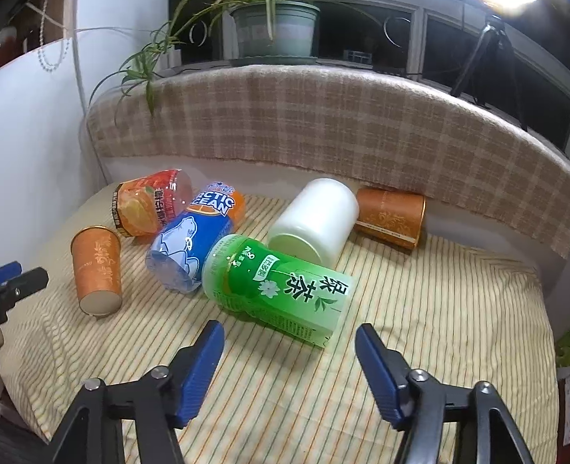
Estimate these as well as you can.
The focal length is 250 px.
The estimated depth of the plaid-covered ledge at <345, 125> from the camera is 258 mm.
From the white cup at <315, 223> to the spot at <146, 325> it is 194 mm.
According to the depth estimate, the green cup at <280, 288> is 178 mm from the camera.
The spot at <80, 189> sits 414 mm from the camera.
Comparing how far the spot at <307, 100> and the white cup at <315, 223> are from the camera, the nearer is the white cup at <315, 223>.
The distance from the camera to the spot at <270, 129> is 292 mm.
